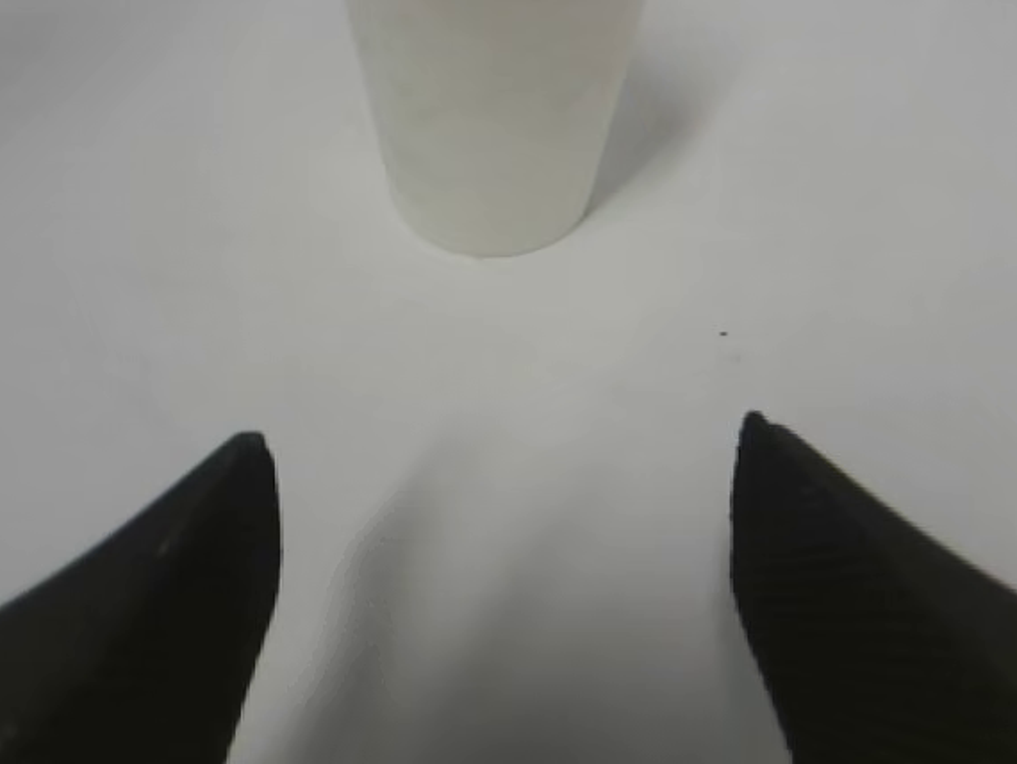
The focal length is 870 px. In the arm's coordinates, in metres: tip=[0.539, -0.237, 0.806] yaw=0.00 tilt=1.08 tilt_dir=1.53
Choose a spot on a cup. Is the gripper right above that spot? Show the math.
Cup: at (498, 95)
Going straight down, the gripper lands at: (489, 594)
Error right in the image ≈ 0.000 m
Error up in the image ≈ 0.080 m
Image right, in the arm's axes = (cos(yaw), sin(yaw)) = (cos(0.00), sin(0.00)) = (1.000, 0.000)
Image up, in the arm's axes = (-sin(yaw), cos(yaw)) = (0.000, 1.000)
Move = error right * image right + error up * image up = 0.000 * (1.000, 0.000) + 0.080 * (0.000, 1.000) = (0.000, 0.080) m
Target = tip + move = (0.539, -0.237) + (0.000, 0.080) = (0.539, -0.157) m
Distance to move = sqrt(0.000^2 + 0.080^2) = 0.080 m
Lined up (within 0.02 m)? 0.080 >= 0.02, so no
